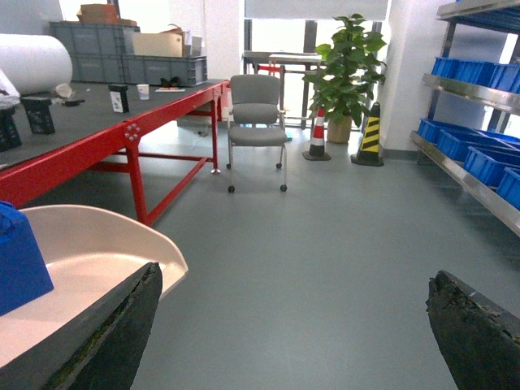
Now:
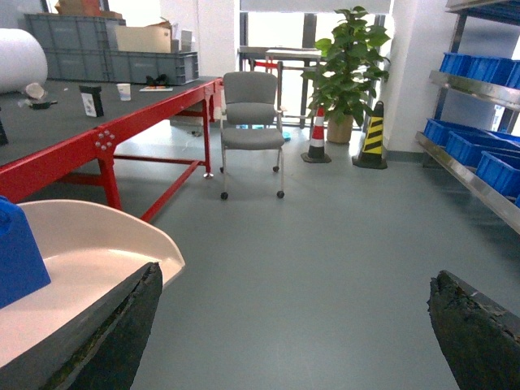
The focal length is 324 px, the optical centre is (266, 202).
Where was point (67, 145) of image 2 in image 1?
[104, 134]
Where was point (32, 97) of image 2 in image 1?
[61, 96]
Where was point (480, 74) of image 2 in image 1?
[466, 76]
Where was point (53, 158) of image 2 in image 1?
[93, 145]
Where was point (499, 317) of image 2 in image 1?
on the gripper
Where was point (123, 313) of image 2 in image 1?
on the gripper
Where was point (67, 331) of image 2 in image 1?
on the gripper
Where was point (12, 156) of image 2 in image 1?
[62, 142]
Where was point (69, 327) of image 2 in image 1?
on the gripper
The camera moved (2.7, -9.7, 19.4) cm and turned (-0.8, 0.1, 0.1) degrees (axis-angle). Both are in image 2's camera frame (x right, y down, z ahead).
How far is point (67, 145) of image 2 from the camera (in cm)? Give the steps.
In image 1: (104, 134)
Lens distortion: small
Without the rotation = (104, 134) rotated by (0.8, -0.1, -0.1) degrees = (103, 129)
Disparity in x = 103 − 67 = 36 px
Pixels from centre = 103 − 266 = -163 px
Depth = (focal length × move right − pixels from centre × move ahead) / disparity = (324 × 2.7 − (-163) × 19.4) / 36 = (874.8 − (-3162.2)) / 36 = 4037 / 36 = 112.1 cm
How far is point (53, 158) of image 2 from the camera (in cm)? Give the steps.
In image 1: (93, 145)
Lens distortion: small
Without the rotation = (93, 145) rotated by (0.8, -0.1, -0.1) degrees = (92, 141)
Disparity in x = 92 − 53 = 39 px
Pixels from centre = 92 − 266 = -174 px
Depth = (focal length × move right − pixels from centre × move ahead) / disparity = (324 × 2.7 − (-174) × 19.4) / 39 = (874.8 − (-3375.6)) / 39 = 4250.4 / 39 = 109.0 cm
